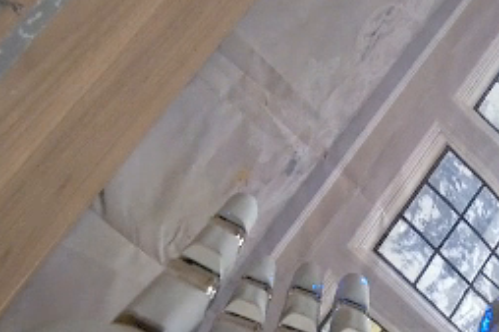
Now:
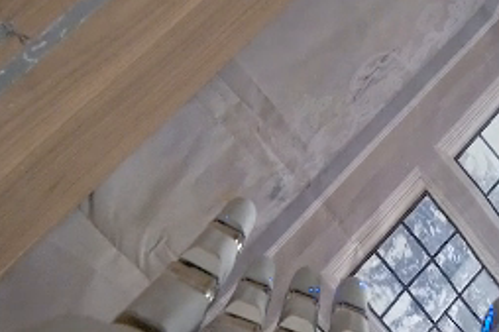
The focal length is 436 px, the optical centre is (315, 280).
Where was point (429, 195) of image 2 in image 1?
[451, 150]
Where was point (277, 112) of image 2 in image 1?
[285, 82]
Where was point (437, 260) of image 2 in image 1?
[466, 217]
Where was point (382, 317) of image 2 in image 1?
[415, 283]
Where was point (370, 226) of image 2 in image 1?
[393, 190]
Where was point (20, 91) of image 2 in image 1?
[20, 73]
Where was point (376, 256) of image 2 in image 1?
[403, 221]
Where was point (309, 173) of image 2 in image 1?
[324, 142]
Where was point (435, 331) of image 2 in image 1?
[471, 291]
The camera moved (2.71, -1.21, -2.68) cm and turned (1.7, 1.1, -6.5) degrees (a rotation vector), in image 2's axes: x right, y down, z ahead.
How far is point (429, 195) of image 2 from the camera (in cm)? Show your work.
In image 1: (451, 150)
Lens distortion: small, but non-square pixels can throw off triangulation
Depth ≈ 63.6 cm
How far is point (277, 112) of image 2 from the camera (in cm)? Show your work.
In image 1: (285, 82)
Lens distortion: small, but non-square pixels can throw off triangulation
Depth ≈ 59.5 cm
